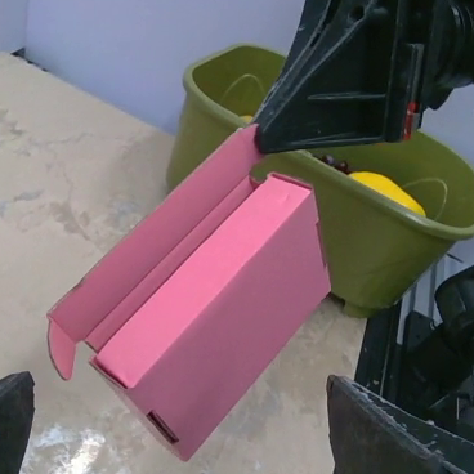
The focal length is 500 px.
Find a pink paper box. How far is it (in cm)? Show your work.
Pixel: (187, 311)
Opposite edges: (116, 387), (311, 192)
Span in the image = sqrt((311 - 116)^2 + (387 - 192)^2) = 276 px
Actual span ≈ 12.6 cm
Depth = focal length * actual span / span in the image = 500 * 12.6 / 276 = 22.8 cm
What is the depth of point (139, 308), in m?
0.23
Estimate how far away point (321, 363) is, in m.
0.57
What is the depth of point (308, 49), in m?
0.26
